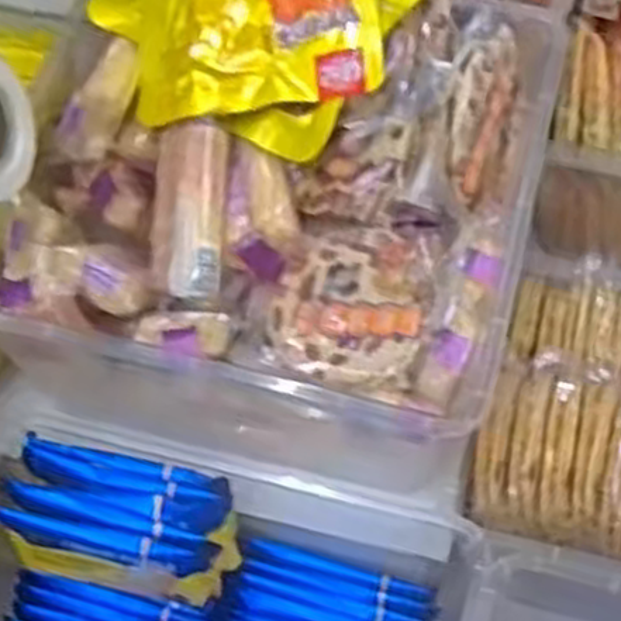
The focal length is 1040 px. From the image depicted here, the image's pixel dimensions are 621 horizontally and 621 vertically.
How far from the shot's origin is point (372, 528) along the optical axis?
629 millimetres

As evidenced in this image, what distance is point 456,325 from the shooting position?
0.579 meters

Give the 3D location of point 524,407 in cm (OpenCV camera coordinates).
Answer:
(12.9, 5.9, 62.4)

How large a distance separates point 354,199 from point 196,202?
3.46 inches

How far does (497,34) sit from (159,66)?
190mm

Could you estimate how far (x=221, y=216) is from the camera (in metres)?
0.596

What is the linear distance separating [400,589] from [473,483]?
83 mm

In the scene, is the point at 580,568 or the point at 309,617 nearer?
the point at 580,568

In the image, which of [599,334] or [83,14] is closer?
[83,14]

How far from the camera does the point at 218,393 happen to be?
0.585m

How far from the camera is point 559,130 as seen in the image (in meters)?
0.755

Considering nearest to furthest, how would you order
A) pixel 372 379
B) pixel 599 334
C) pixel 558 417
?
1. pixel 372 379
2. pixel 558 417
3. pixel 599 334

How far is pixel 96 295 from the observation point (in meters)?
0.584

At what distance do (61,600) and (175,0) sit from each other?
0.358m

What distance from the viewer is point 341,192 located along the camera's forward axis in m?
0.600

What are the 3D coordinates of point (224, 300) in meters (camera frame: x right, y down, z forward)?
(-0.049, -0.005, 0.601)

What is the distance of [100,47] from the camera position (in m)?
0.645

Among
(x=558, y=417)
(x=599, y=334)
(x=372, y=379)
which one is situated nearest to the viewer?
(x=372, y=379)

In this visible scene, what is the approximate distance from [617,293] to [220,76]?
329 millimetres

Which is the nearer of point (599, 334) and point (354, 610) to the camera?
point (354, 610)

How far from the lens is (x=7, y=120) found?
1.859 ft

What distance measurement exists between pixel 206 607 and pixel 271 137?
28.2 cm

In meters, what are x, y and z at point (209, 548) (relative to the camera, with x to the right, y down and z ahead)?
(-0.058, 0.136, 0.591)
